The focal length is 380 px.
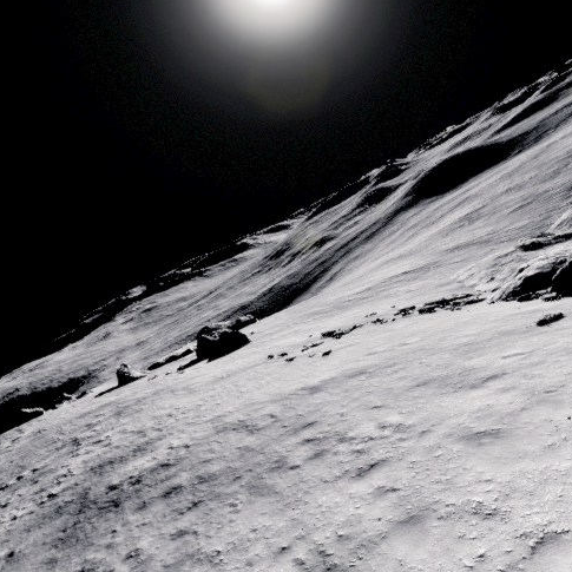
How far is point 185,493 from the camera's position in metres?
11.8

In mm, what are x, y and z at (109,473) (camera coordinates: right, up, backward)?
(-7903, -8534, -17163)

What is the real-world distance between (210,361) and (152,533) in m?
27.7

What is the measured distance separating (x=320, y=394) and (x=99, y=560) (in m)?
8.55

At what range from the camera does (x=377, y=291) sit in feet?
147

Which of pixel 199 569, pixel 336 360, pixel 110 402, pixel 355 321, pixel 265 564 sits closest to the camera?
pixel 265 564

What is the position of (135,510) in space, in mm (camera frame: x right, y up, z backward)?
(-4989, -7528, -12550)

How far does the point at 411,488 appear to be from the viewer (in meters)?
7.09

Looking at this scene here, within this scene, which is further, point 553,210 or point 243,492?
point 553,210

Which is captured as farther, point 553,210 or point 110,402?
point 553,210

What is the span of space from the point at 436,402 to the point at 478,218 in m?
65.1

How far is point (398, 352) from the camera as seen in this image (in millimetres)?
16528

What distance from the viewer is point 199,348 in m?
43.8

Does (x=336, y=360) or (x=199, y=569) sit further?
(x=336, y=360)

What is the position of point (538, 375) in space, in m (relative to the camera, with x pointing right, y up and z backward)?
(6.35, -2.28, -8.87)

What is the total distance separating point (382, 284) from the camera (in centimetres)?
4861

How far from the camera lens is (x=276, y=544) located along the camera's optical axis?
7564mm

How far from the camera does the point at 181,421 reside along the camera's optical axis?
1933 centimetres

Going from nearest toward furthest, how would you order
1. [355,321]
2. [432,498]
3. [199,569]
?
[432,498], [199,569], [355,321]

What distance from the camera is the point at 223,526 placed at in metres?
9.12

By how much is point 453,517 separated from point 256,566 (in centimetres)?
403

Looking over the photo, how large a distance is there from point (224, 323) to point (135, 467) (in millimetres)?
57281

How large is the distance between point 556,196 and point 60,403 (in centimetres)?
8225
